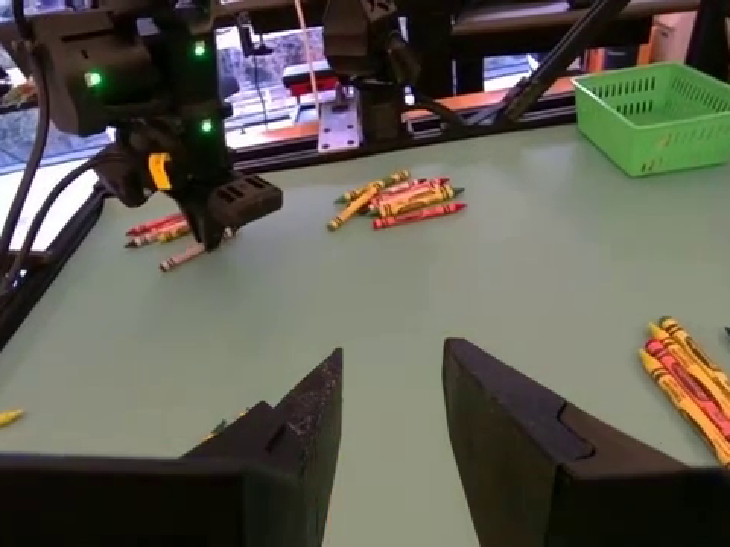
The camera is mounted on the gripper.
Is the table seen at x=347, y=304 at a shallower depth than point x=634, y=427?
No
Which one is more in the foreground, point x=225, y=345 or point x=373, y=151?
Point x=225, y=345
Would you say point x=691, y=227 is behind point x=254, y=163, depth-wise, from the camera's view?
No
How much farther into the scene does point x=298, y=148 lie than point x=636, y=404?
Approx. 13.9 inches
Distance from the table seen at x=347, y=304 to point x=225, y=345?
Approx. 3.9 inches
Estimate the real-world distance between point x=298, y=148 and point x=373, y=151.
Approx. 4.2 inches
